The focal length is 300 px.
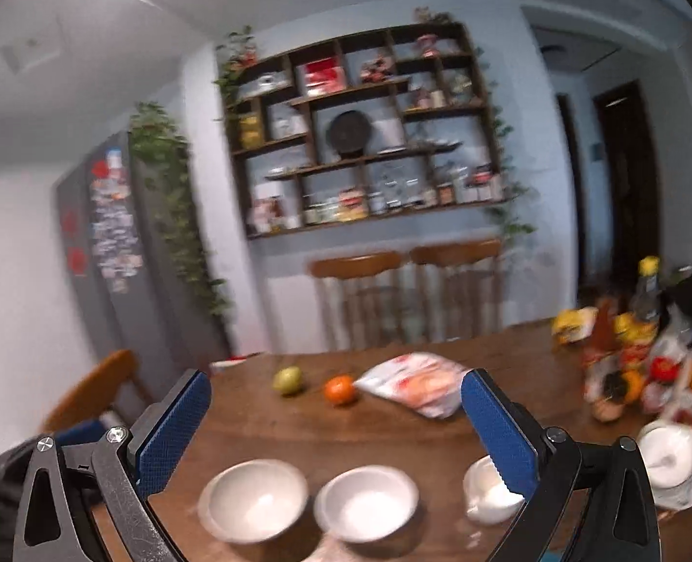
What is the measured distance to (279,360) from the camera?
0.748 metres

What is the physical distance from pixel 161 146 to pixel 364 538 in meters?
1.550

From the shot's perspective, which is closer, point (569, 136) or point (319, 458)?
point (319, 458)

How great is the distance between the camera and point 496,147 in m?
1.072

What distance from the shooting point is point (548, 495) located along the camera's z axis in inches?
1.67

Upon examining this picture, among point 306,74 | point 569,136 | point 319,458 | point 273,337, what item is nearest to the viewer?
point 319,458

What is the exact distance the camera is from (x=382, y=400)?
0.529m

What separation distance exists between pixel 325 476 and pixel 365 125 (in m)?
1.296

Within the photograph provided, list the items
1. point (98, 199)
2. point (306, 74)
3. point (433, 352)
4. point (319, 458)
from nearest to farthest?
1. point (319, 458)
2. point (433, 352)
3. point (98, 199)
4. point (306, 74)

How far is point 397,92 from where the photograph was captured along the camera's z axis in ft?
3.790

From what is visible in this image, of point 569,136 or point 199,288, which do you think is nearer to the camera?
point 199,288

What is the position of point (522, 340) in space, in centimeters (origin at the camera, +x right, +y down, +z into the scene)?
(41.9, 13.9, 61.3)

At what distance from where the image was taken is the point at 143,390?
2.132ft

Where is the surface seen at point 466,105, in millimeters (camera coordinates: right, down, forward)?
(514, -742, 1043)

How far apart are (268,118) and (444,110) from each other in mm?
850

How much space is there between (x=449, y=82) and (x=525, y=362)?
1.197m

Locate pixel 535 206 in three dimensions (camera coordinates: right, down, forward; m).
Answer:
(0.918, -0.359, 1.210)

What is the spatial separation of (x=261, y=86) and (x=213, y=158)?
430mm

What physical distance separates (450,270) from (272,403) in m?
0.982

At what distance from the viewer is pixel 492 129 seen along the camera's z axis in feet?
3.470

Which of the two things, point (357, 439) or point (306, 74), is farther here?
point (306, 74)

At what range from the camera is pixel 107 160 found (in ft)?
3.116

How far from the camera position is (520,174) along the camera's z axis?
3.919ft
